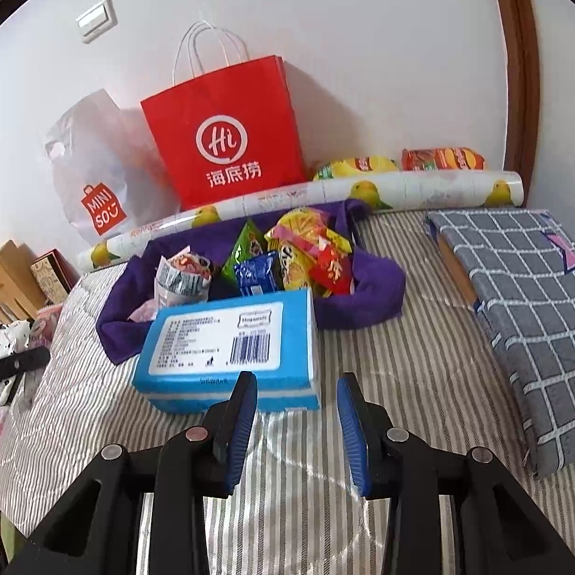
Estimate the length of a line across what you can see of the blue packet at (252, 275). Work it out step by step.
Real span ≈ 4.9 cm
Endpoints: (237, 279), (281, 270)
Span in pixels = sqrt((281 - 237)^2 + (279 - 270)^2) = 45 px
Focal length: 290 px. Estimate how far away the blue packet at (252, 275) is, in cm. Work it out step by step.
Depth = focal length * real span / span in pixels = 290 * 4.9 / 45 = 31.6 cm
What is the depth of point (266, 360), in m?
0.198
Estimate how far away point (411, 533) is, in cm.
4.0
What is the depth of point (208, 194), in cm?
45.8
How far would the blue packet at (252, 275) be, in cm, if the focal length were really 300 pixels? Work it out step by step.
Depth = focal length * real span / span in pixels = 300 * 4.9 / 45 = 32.7 cm
